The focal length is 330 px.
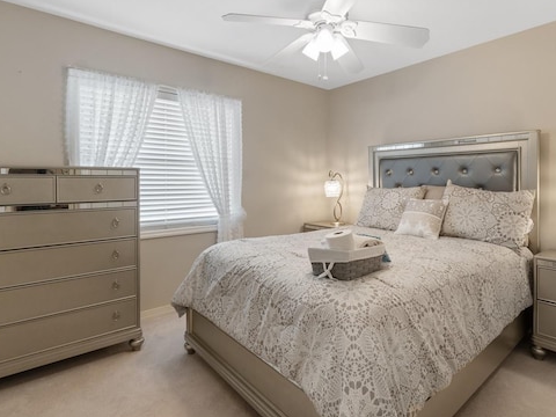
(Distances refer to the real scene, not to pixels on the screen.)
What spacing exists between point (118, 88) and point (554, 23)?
3506 millimetres

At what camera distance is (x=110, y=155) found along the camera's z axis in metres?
2.72

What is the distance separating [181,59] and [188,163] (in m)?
0.98

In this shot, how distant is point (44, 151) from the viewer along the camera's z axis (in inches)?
100

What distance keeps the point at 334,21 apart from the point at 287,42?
1.04 m

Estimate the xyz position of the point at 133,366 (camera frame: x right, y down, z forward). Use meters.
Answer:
(-0.95, 1.05, 2.30)

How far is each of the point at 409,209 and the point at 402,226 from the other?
0.17 metres

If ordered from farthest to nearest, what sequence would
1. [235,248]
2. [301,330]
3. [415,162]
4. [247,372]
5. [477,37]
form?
1. [415,162]
2. [477,37]
3. [235,248]
4. [247,372]
5. [301,330]

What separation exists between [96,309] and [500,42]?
3796mm

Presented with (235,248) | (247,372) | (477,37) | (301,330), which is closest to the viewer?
(301,330)

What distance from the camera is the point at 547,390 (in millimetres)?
1840

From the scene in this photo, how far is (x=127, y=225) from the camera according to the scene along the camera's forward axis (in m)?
2.44

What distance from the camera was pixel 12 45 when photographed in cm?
238

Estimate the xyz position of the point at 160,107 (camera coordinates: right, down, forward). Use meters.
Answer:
(-1.07, -0.94, 3.05)

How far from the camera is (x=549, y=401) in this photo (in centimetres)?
175

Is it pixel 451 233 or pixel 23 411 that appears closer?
pixel 23 411

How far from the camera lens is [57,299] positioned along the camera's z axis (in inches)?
86.6

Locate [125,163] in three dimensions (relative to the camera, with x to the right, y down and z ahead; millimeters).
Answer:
(-1254, -379, 2799)

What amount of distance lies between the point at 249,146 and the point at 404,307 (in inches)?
105

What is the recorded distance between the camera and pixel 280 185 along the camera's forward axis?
3.88 meters

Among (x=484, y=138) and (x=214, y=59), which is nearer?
(x=484, y=138)

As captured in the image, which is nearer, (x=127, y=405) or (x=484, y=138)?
(x=127, y=405)

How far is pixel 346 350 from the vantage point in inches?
45.2
